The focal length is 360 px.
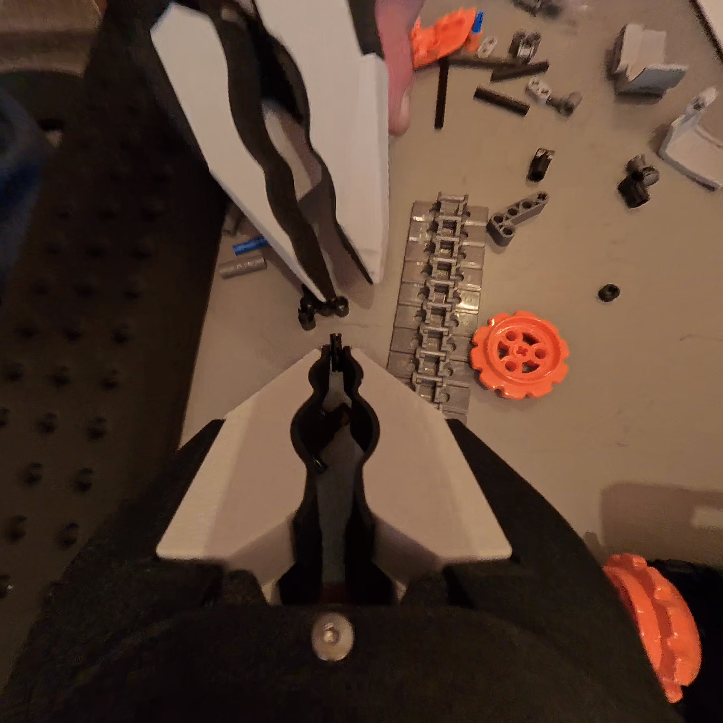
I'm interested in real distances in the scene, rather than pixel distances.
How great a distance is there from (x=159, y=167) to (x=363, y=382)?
0.17 meters

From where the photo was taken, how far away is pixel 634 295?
18.3 cm

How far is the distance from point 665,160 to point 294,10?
7.89 inches

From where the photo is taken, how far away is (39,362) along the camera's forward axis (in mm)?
156

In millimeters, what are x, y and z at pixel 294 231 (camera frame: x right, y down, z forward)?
(-26, -47, 137)

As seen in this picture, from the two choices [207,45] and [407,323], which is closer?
[207,45]

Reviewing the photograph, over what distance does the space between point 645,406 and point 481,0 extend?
0.26 meters

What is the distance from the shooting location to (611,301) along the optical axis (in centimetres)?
18.2

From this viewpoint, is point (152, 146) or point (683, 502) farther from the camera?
point (152, 146)

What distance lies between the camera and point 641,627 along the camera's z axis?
0.11 metres

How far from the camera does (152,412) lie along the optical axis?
0.15 metres

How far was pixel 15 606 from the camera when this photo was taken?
12.3cm

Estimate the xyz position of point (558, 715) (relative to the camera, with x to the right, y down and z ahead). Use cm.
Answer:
(2.3, 4.2, 4.2)

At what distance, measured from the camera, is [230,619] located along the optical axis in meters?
0.05

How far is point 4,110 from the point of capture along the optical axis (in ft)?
0.72

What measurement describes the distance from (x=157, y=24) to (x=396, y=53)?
80 mm

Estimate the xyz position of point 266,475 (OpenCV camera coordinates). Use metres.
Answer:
(-0.021, 0.025, 0.075)

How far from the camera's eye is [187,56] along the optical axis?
123mm

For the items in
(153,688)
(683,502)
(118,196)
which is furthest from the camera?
(118,196)

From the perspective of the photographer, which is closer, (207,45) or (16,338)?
(207,45)

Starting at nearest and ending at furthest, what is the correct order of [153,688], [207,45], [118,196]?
1. [153,688]
2. [207,45]
3. [118,196]

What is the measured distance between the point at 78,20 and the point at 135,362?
216.0cm

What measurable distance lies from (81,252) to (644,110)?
303mm
